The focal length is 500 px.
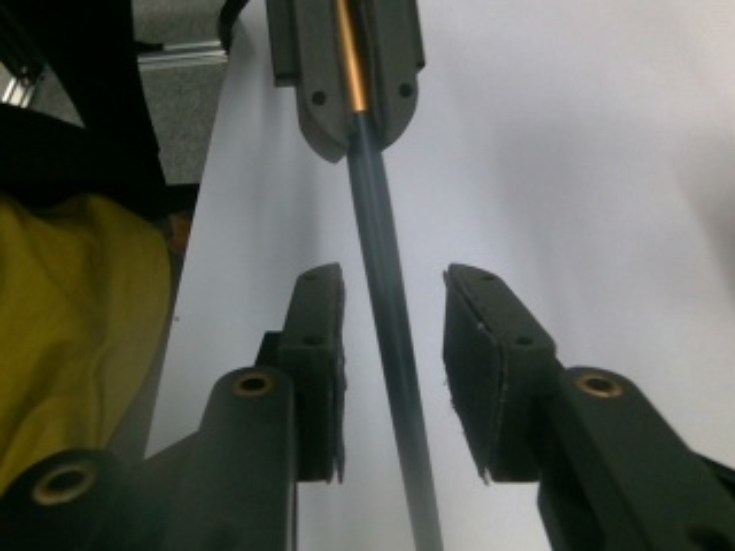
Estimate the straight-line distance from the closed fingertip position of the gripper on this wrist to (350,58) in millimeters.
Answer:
54

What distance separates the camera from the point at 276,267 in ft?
0.799

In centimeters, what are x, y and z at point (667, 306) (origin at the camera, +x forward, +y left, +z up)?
(22.3, -13.2, -1.4)

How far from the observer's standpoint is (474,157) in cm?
26.8

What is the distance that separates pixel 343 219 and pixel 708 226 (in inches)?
6.88

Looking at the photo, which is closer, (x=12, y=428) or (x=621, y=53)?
(x=12, y=428)

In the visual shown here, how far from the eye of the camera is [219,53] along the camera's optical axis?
141.9 cm

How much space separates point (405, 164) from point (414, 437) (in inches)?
7.65

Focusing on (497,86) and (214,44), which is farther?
(214,44)

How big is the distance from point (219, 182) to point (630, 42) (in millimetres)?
256

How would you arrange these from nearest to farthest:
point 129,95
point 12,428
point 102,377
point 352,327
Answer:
point 352,327 < point 12,428 < point 102,377 < point 129,95

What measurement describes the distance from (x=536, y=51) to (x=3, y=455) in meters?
0.370

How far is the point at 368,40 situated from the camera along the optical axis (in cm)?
10.8

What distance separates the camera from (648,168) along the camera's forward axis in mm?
258

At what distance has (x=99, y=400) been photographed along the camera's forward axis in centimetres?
27.4

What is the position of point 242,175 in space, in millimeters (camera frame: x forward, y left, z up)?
(272, 69, 55)

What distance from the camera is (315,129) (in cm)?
11.1

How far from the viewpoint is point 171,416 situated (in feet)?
0.697

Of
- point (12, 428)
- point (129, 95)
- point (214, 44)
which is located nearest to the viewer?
point (12, 428)

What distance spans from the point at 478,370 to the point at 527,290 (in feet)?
0.523

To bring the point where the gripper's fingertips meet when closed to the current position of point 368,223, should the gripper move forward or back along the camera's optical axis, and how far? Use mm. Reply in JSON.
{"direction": "back", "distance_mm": 20}

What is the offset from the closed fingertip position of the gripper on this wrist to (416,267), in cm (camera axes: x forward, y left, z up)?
(12.7, -1.8, 1.0)

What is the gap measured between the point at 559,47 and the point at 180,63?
137.6 centimetres

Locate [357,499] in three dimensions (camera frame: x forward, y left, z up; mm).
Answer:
(194, 4, -87)

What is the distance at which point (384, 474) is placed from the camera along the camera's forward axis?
0.198 m

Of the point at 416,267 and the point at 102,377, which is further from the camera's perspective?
the point at 102,377

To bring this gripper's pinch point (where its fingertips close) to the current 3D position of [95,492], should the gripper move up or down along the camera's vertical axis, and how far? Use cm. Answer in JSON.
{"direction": "down", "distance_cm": 1.8}
